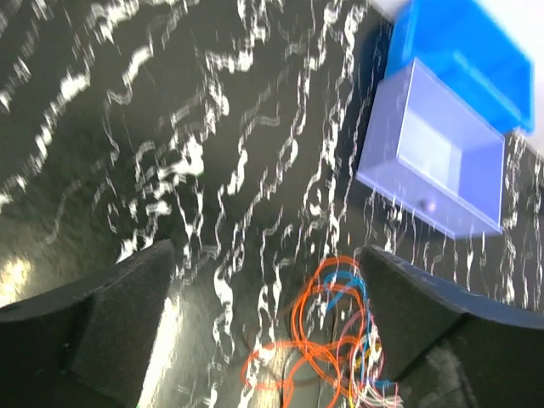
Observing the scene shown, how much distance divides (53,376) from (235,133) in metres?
0.333

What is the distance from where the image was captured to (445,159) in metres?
0.565

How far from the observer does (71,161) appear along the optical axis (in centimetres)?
29.1

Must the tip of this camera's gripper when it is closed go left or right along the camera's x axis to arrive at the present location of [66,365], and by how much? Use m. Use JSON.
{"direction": "left", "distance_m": 0.042}

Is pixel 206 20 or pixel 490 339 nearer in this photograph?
pixel 490 339

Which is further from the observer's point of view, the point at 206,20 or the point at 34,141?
the point at 206,20

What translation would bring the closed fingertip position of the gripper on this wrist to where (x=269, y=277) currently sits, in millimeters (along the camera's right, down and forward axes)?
(-2, 58, 215)

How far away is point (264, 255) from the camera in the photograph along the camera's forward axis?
367mm

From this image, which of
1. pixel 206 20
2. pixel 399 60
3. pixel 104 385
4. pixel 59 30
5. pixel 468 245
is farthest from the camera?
pixel 468 245

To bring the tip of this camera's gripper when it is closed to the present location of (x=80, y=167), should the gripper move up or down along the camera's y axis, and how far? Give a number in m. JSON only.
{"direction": "up", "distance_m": 0.055}

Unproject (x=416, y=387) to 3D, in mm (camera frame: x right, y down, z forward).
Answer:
(39, 49, 90)

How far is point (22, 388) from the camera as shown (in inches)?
2.43

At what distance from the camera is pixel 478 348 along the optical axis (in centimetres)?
6.4

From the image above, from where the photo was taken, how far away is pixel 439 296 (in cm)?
8.5

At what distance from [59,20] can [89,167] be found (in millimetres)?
143

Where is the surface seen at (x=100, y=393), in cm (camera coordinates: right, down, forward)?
(-4.5, 4.9, 8.5)

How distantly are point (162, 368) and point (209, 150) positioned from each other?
21.8 cm

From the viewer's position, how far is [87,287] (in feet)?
0.289

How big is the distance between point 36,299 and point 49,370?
23mm

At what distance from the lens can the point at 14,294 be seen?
0.836ft

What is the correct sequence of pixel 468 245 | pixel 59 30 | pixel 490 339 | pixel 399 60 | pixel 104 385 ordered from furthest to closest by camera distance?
pixel 468 245, pixel 399 60, pixel 59 30, pixel 104 385, pixel 490 339

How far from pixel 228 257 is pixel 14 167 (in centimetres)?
20.2

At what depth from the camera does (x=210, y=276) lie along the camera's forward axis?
33.3 cm

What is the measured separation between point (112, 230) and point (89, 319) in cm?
24.1

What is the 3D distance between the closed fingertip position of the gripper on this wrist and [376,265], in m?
0.047

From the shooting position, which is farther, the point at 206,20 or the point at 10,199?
the point at 206,20

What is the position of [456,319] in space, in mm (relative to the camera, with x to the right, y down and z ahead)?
(40, 24, 71)
